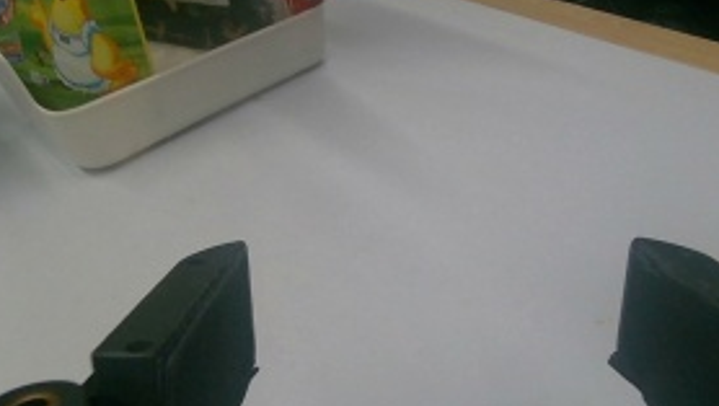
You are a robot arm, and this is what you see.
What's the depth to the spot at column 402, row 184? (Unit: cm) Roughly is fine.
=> 34 cm
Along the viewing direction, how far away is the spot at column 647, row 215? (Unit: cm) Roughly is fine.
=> 29 cm
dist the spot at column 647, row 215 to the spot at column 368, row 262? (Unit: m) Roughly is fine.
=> 0.15 m
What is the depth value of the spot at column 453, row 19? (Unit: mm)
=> 513 mm
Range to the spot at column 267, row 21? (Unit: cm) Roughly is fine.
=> 42 cm
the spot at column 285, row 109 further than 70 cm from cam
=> no
